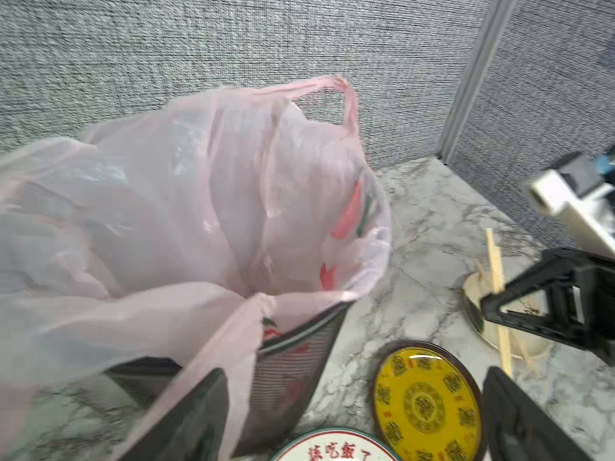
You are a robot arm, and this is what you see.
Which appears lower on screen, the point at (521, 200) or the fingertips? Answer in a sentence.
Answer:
In the image, the fingertips appear lower than the point at (521, 200).
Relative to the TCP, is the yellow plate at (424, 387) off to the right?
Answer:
yes
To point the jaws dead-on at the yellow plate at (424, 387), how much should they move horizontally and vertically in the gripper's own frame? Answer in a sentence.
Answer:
The gripper should go 9.7 cm to the right and 27.8 cm down.
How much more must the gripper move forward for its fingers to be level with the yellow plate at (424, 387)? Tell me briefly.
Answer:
Around 18.8 cm to go.
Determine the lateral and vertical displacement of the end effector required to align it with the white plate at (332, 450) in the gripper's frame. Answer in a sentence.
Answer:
The alignment correction needed for the white plate at (332, 450) in the end effector's frame is 1.9 cm to the left and 26.6 cm down.
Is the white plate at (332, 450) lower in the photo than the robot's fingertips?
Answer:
Yes.
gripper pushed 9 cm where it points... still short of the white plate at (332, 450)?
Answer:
yes
